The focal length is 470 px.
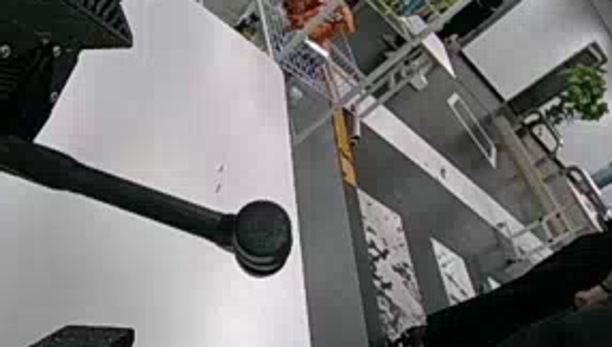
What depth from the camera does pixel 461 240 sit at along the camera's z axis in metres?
3.405

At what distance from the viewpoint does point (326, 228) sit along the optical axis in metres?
2.192

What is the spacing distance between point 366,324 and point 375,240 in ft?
1.865

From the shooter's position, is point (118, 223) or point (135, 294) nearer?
point (135, 294)

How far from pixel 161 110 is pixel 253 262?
1.556ft

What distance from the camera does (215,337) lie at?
45.7 cm

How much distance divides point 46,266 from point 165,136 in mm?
241

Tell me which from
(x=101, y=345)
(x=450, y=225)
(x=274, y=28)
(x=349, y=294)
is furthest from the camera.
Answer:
(x=450, y=225)

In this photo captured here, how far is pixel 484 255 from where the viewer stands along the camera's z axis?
11.803ft

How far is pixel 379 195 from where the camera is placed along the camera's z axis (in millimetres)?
2821

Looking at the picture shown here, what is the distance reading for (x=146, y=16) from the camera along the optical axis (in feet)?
2.325

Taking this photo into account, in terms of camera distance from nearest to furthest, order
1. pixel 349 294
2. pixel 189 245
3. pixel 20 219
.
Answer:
pixel 20 219 → pixel 189 245 → pixel 349 294

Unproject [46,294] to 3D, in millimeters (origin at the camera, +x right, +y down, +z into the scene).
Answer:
(-206, 96, 365)

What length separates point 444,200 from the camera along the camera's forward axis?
3.645 meters

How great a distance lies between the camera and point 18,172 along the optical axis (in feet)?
0.659

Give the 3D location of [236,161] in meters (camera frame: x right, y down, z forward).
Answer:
(-0.098, -0.016, 0.657)

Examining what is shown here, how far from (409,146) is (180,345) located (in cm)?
354.7

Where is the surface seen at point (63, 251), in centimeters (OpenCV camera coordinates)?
(-20.9, 6.7, 39.6)

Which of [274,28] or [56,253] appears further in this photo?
[274,28]

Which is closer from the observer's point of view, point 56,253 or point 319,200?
point 56,253

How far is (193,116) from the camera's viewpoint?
646mm

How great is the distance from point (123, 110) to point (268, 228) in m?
0.441

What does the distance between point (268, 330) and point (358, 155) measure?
8.138 ft
